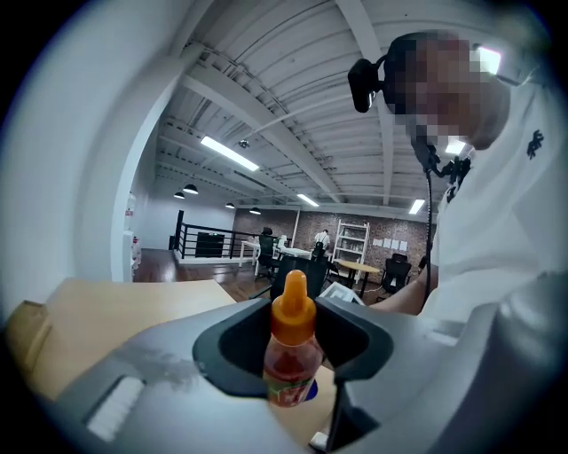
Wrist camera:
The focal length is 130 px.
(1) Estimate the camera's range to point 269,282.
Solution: That's 2.95 m.
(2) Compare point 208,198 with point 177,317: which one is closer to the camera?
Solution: Pretty sure it's point 177,317.
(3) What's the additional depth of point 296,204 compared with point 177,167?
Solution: by 2.05 m
